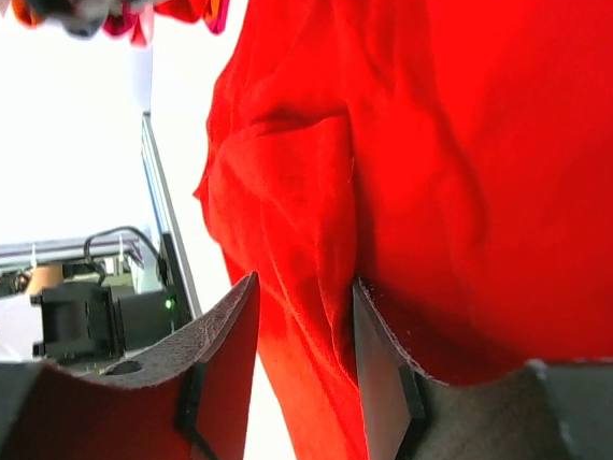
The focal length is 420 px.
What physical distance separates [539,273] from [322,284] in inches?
2.78

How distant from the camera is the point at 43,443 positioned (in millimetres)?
35

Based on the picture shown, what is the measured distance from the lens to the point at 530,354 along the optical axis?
0.307 ft

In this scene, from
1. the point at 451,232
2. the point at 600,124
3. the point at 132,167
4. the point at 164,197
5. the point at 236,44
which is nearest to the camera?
the point at 600,124

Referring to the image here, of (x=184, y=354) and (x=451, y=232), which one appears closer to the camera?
(x=184, y=354)

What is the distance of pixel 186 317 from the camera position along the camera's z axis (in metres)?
0.452

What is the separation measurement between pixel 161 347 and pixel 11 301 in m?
0.374

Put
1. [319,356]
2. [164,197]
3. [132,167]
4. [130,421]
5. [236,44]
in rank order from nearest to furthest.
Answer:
[130,421] → [319,356] → [236,44] → [164,197] → [132,167]

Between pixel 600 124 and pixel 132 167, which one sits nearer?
pixel 600 124

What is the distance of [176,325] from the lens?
453 mm

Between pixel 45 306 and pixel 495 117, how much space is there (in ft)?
1.391

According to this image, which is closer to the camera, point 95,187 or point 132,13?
point 132,13

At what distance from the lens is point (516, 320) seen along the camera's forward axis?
9.6cm

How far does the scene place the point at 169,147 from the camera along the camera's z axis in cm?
46.7

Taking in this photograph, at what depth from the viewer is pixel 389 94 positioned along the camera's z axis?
0.407 feet

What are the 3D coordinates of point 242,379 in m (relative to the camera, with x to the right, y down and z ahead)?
(-0.016, 0.038, 0.107)

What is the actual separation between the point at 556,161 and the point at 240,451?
0.323 ft

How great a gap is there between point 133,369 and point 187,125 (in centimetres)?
34.1

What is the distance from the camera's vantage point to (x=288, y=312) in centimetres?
19.2

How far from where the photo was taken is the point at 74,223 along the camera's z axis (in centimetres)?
74.1

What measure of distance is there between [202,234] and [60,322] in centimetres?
16.4

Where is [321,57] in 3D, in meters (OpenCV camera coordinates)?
(0.005, -0.065, 0.156)

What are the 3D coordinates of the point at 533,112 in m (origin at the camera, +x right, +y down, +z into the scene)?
(0.047, -0.024, 0.086)
